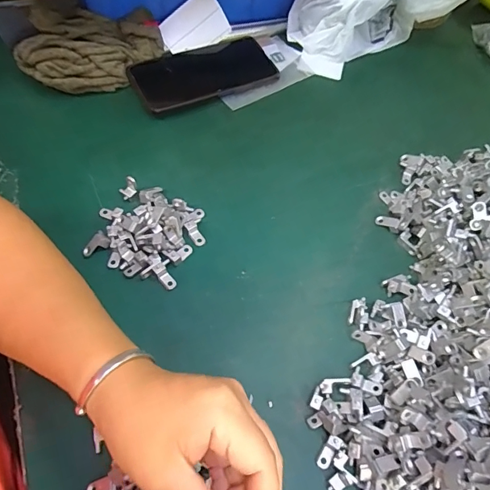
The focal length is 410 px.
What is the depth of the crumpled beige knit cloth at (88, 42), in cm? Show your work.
Edge pixels: (16, 43), (160, 56)
Real size ≈ 16.3 cm
Apparent size = sqrt((160 - 16)^2 + (56 - 43)^2) = 145 px
Distance from the camera = focal length * real size / apparent size = 410 * 16.3 / 145 = 46.1 cm
